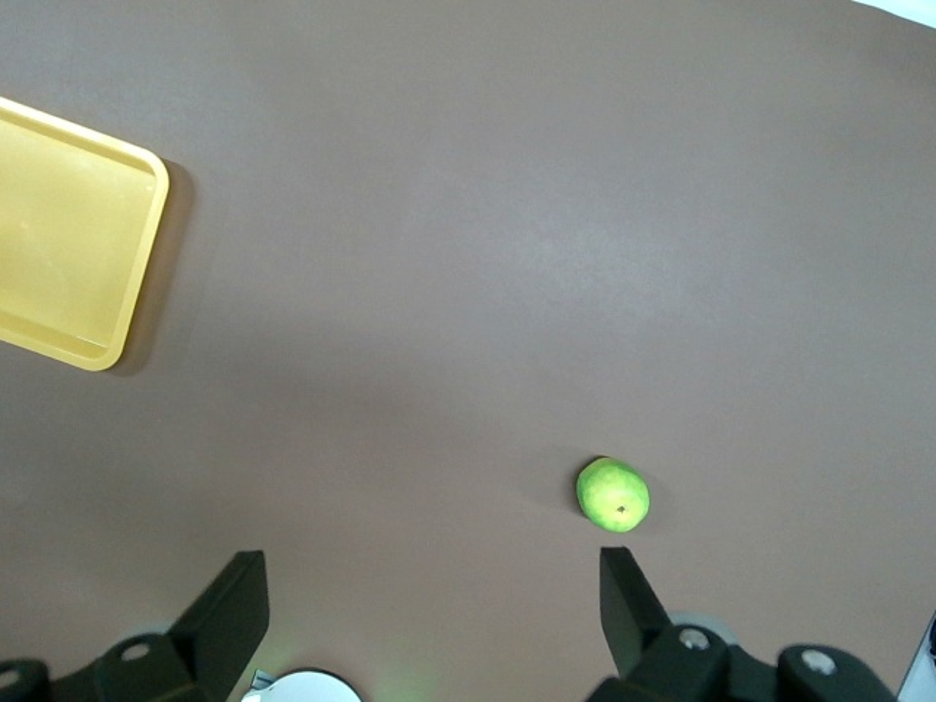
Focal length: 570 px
Tell me how wide the round bright green apple at (612, 490) is. [metres]
Answer: 0.083m
What distance is there between the round bright green apple at (612, 490) and the tray at (82, 193)? [metres]
Answer: 0.703m
From this vantage point, how far off is the round bright green apple at (612, 490)? [metres]
Answer: 0.617m
